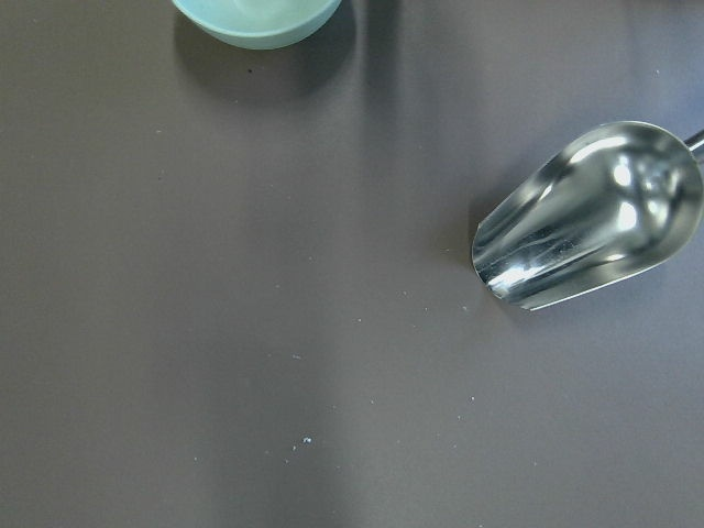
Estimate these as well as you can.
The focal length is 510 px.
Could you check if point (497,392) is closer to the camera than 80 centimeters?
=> Yep.
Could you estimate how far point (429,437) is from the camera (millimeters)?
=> 360 millimeters.
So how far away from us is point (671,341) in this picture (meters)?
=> 0.364 meters.
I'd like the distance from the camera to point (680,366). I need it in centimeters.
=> 36.2 centimeters.
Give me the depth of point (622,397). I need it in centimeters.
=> 36.1 centimeters.
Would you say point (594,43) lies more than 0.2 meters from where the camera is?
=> Yep.
